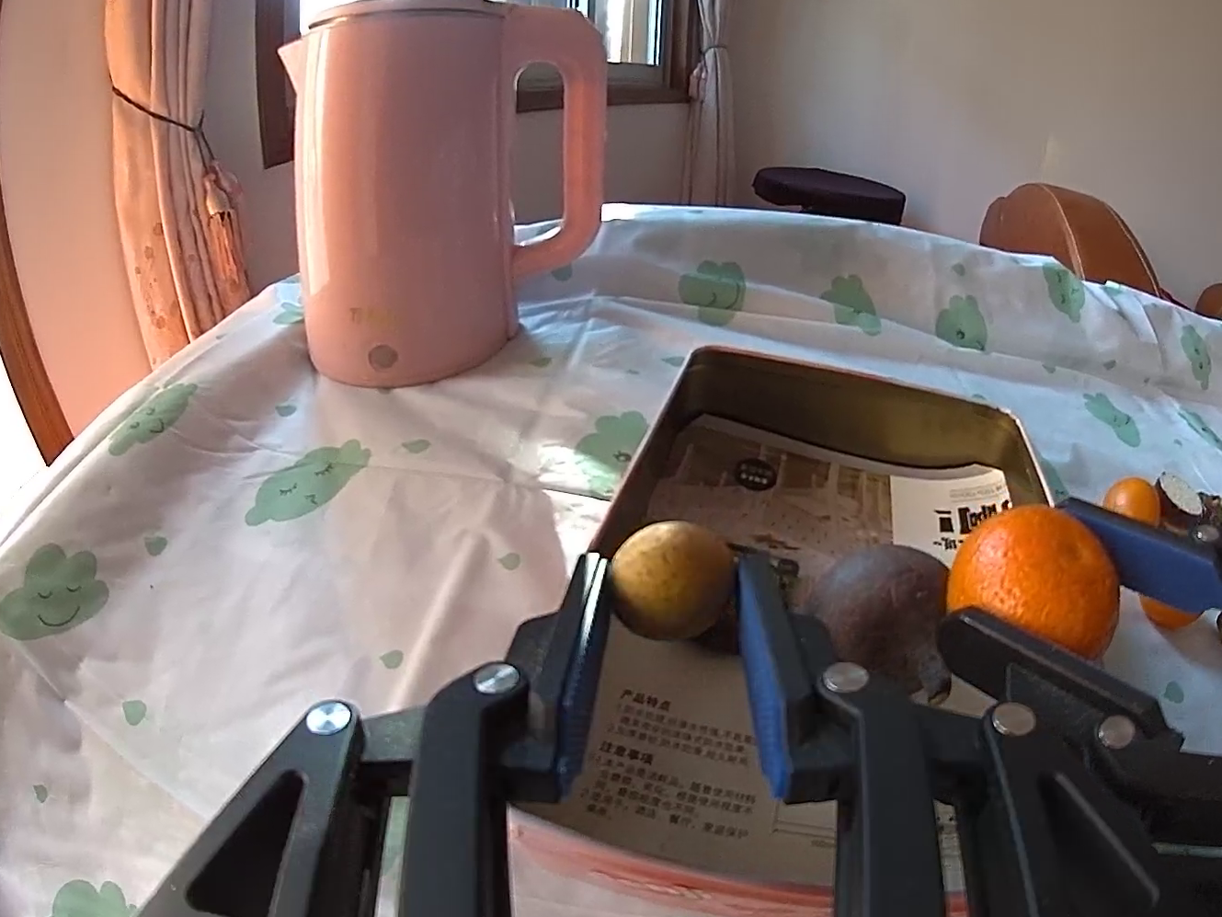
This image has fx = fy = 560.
Query: Exceeds 11mm in width: the small yellow-green fruit at (674, 571)?
A. No
B. Yes
Result: B
Query: Can you tell me which is farther away, the pink kettle at (403, 122) or the brown round fruit at (878, 604)?
A. the pink kettle
B. the brown round fruit
Result: A
Query: Say the depth of the small yellow-green fruit at (674, 571).
A. 233mm
B. 500mm
C. 1072mm
D. 108mm
Result: D
Query: Judging from the image, how far is the small yellow-green fruit at (674, 571) from the pink kettle at (403, 122)?
A. 156mm
B. 255mm
Result: B
